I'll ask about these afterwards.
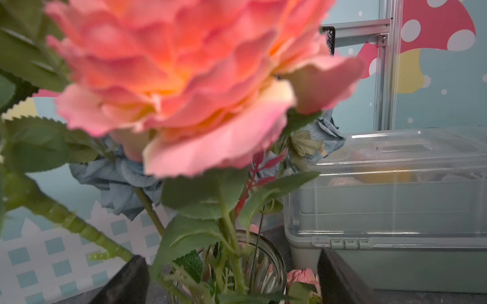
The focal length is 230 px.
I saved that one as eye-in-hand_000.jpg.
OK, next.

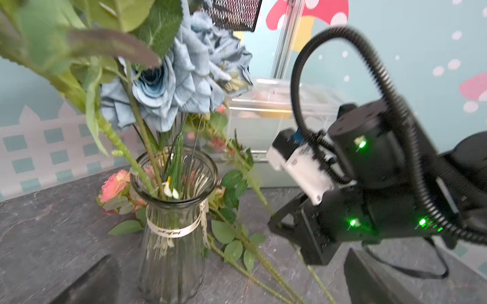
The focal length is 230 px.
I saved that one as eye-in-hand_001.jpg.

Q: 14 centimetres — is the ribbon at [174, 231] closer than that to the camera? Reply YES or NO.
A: NO
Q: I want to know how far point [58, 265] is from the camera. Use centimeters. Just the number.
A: 35.6
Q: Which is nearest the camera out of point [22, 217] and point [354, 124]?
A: point [354, 124]
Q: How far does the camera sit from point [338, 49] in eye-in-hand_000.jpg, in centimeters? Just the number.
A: 58.8
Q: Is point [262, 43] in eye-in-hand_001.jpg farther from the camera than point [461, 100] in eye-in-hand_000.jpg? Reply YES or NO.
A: YES
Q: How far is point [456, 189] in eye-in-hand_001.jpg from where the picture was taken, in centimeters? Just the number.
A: 18.6
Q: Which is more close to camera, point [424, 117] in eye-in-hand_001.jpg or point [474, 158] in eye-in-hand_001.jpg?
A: point [474, 158] in eye-in-hand_001.jpg
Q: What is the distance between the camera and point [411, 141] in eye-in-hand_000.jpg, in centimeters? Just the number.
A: 43.2
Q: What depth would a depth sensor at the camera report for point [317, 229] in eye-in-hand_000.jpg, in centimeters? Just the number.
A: 37.1
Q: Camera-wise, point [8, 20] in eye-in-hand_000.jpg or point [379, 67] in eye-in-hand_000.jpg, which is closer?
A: point [8, 20] in eye-in-hand_000.jpg
